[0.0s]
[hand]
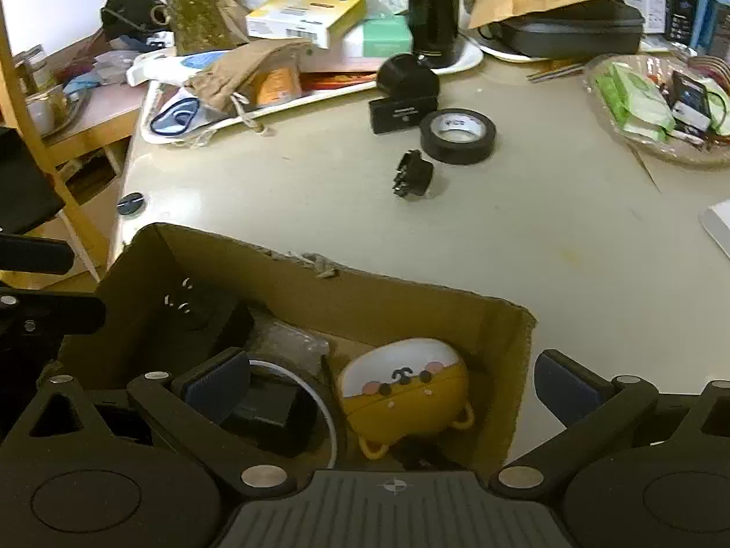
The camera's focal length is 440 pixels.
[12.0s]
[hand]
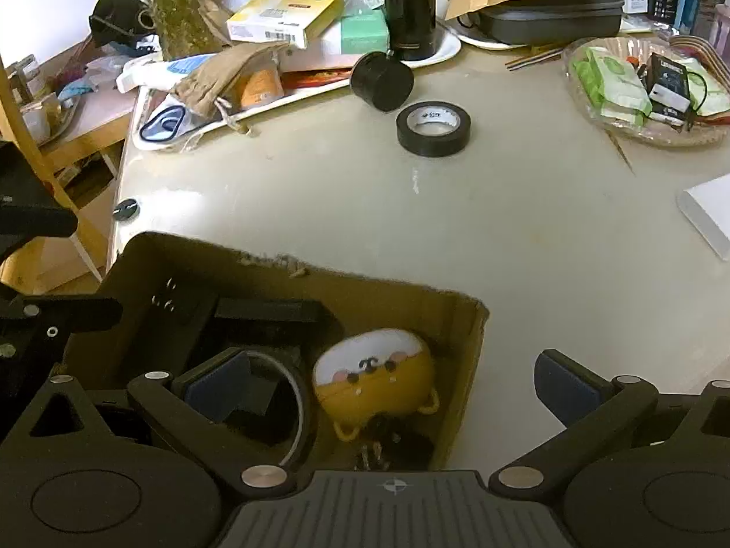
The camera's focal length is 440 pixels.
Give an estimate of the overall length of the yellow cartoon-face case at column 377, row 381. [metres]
0.067 m
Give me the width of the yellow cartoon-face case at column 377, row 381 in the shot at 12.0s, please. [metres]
0.048 m
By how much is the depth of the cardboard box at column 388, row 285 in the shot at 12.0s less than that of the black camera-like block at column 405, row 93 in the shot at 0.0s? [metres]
0.188 m
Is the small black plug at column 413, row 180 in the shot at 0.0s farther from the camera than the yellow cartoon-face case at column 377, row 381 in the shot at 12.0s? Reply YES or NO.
YES
